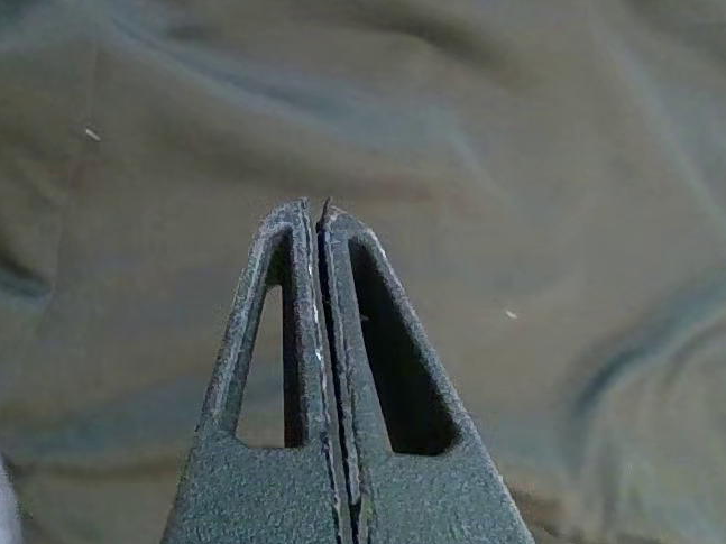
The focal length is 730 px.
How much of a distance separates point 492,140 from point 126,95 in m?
0.15

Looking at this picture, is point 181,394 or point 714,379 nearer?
point 181,394

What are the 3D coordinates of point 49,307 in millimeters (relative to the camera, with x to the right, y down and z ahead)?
(-79, 9, 175)

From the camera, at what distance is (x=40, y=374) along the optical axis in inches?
6.83

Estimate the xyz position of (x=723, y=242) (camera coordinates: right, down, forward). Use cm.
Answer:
(16.1, -1.4, 35.8)

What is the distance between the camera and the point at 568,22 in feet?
0.95

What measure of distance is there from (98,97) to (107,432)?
8.7 centimetres

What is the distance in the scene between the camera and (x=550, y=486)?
29.1 cm

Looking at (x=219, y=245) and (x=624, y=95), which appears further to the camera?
(x=624, y=95)

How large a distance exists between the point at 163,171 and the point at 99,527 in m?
0.10

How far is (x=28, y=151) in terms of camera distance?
0.17 m

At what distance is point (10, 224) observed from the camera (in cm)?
16.7

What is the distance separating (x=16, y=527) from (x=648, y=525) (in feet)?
0.87

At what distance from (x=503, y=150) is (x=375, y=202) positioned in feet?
0.22

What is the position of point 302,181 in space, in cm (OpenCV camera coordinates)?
(-1.9, -2.8, 22.0)

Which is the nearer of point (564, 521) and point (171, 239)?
point (171, 239)

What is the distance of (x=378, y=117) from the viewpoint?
238 mm

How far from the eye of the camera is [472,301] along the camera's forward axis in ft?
0.90

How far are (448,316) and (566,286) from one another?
6.2 centimetres

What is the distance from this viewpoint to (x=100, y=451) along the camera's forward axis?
18.4cm

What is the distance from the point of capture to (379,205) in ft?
0.80
